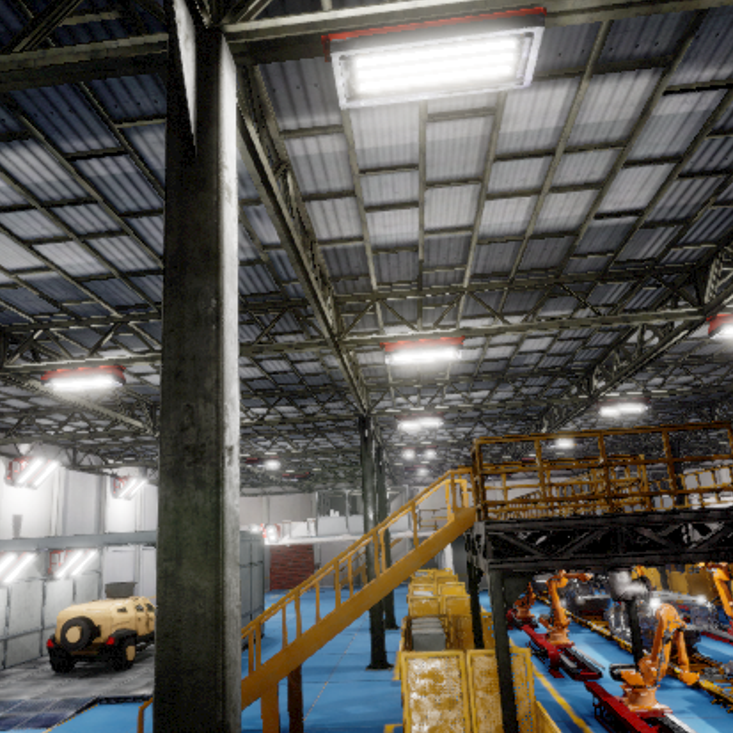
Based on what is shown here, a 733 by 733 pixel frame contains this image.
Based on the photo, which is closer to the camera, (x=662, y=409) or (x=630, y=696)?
(x=630, y=696)

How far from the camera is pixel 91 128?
23.9 ft

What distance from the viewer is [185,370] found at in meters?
3.88

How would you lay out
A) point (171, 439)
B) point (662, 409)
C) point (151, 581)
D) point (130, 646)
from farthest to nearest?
point (151, 581) → point (662, 409) → point (130, 646) → point (171, 439)

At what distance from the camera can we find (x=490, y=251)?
1097cm

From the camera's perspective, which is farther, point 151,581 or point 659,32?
point 151,581

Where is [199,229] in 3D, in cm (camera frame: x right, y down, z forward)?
(-121, -96, 418)

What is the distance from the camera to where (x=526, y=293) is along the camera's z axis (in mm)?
13001

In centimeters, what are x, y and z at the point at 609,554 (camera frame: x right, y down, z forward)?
(368, 288, 844)

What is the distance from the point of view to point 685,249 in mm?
11394

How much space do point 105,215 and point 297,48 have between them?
5459 millimetres

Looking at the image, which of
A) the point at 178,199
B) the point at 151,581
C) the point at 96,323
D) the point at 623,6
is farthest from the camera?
the point at 151,581

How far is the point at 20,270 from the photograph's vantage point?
1056 cm

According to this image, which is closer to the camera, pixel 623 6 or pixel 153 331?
pixel 623 6

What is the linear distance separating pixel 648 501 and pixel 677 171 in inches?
281

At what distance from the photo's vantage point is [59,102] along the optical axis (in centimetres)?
685

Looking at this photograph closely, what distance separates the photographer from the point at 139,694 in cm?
1459

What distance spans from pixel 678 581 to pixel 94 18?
1233 inches

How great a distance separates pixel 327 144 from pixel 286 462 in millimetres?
31777

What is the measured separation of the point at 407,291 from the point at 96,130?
6745 mm

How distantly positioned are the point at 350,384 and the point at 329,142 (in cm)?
804

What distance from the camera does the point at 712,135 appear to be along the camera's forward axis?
8057mm

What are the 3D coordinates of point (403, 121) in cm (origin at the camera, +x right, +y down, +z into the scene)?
(47, -308, 752)
